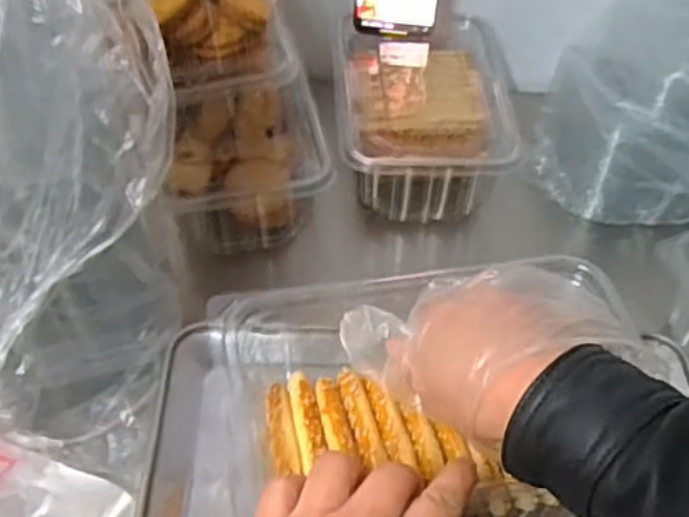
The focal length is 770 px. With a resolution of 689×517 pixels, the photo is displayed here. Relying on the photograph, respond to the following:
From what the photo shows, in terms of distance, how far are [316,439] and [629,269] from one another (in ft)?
1.61

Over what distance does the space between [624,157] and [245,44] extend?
0.34 meters

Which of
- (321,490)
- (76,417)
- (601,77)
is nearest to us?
(321,490)

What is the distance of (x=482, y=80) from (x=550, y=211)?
6.07 inches

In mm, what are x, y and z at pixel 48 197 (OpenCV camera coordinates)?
(-148, -29, 414)

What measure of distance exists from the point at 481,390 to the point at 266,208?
0.39 metres

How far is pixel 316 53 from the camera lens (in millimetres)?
763

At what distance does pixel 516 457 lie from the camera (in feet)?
0.96

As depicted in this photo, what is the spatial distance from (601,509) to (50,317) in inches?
16.03

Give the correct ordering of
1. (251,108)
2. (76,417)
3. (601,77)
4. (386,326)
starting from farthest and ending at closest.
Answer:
(601,77) → (251,108) → (76,417) → (386,326)

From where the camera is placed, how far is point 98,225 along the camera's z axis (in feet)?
1.36

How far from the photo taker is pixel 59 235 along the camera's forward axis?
42.1cm

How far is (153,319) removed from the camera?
0.58m

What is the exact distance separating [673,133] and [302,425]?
45.8 centimetres

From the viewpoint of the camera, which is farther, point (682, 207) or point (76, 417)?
point (682, 207)

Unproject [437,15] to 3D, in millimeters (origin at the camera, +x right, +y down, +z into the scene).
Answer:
(94, -234, 788)

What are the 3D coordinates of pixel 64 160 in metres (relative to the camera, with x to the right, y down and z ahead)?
(-0.139, -0.047, 0.414)

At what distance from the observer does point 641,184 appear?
0.70 meters

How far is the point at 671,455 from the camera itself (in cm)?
25.1

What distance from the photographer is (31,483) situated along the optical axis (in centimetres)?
56.0

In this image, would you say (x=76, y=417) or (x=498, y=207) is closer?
(x=76, y=417)

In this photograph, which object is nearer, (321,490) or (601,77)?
(321,490)

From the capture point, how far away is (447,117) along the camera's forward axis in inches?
28.89
